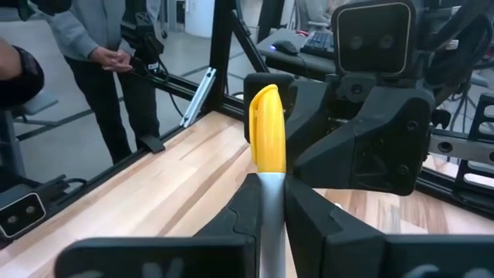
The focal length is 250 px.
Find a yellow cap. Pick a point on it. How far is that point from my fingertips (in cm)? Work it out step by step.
Where the fingertips would meet: pixel (271, 183), depth ≈ 10.9 cm
Yellow cap: pixel (266, 120), depth ≈ 10.8 cm
Ahead = object depth - fingertip depth = 10.8 - 10.9 = -0.1 cm
Right of the fingertips ≈ -0.2 cm
Down from the fingertips ≈ -2.7 cm
Distance = √(ahead² + right² + down²) = √((-0.1)² + (-0.2)² + (-2.7)²) = 2.7 cm
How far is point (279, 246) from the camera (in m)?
0.094
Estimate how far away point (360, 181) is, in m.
0.130
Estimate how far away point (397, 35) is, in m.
0.146
